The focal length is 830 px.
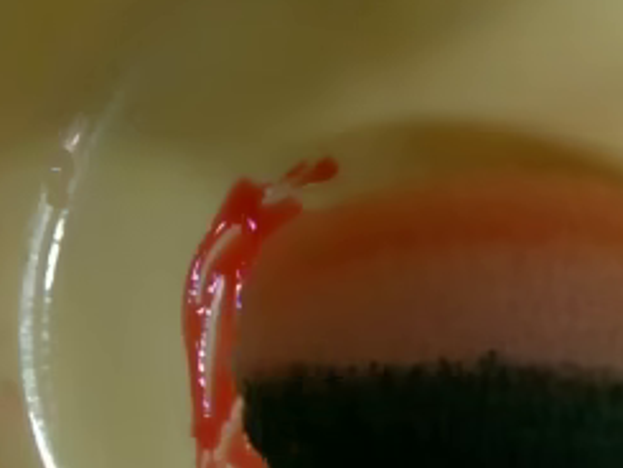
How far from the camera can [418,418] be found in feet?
0.232

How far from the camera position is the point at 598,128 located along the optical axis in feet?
0.291

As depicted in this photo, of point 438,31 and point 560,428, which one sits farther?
point 438,31

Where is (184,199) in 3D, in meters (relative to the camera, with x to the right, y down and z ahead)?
(-0.014, -0.004, 0.100)

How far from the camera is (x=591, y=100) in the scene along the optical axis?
8.8cm

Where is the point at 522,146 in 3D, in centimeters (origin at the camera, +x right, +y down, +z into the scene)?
(2.4, -1.0, 9.1)

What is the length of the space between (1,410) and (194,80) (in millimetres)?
50

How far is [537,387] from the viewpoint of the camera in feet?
0.221

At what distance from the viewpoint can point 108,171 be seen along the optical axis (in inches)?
3.91

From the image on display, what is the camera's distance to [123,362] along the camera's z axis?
0.369ft

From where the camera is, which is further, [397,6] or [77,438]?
[77,438]

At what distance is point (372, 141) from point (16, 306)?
47mm

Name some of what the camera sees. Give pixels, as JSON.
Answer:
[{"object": "sponge", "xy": [558, 367]}]

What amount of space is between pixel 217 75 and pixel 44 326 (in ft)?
0.130

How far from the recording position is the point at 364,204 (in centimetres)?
8.8

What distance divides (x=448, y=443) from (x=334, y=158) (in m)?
0.038

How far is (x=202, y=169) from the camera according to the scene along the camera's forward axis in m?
0.098

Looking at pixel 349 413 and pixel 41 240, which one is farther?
pixel 41 240
